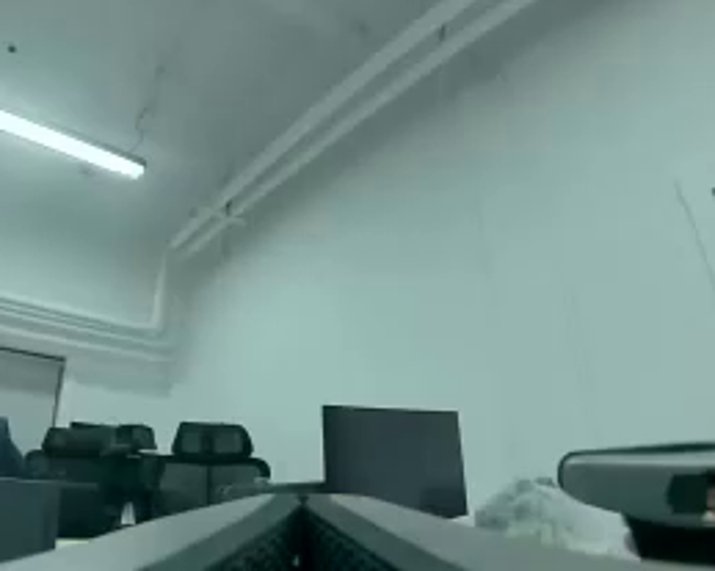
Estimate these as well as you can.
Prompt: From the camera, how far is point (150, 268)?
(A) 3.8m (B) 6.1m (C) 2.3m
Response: (A) 3.8m

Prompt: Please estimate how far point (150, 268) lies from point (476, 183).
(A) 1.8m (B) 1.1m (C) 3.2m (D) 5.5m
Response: (C) 3.2m

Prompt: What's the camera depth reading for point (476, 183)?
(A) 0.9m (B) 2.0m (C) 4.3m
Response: (B) 2.0m

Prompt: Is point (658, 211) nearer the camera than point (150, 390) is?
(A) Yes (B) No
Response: (A) Yes

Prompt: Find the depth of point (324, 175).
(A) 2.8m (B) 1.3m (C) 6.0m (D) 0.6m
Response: (A) 2.8m

